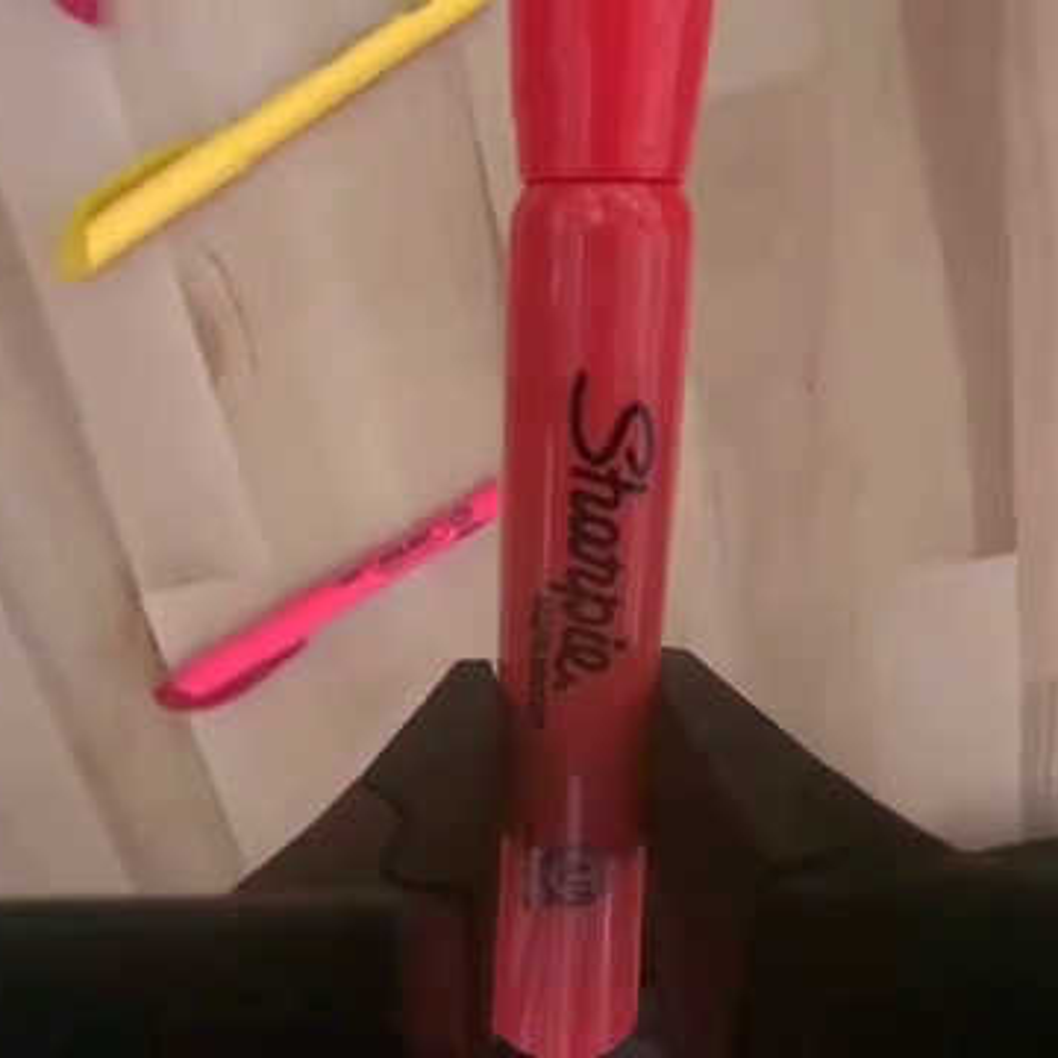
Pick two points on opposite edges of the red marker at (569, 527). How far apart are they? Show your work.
Physical size ≈ 1.5 cm
Endpoints: (500, 526), (667, 530)
Apparent size = √((667 − 500)² + (530 − 526)²) = 167 px
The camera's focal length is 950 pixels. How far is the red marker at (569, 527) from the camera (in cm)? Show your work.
Depth = focal length × physical size ÷ apparent size = 950 × 1.5 ÷ 167 = 8.5 cm
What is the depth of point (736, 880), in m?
0.066
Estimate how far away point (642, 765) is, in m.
0.090
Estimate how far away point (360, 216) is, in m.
0.266
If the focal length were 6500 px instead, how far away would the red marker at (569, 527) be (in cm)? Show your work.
Depth = focal length × physical size ÷ apparent size = 6500 × 1.5 ÷ 167 = 58.4 cm
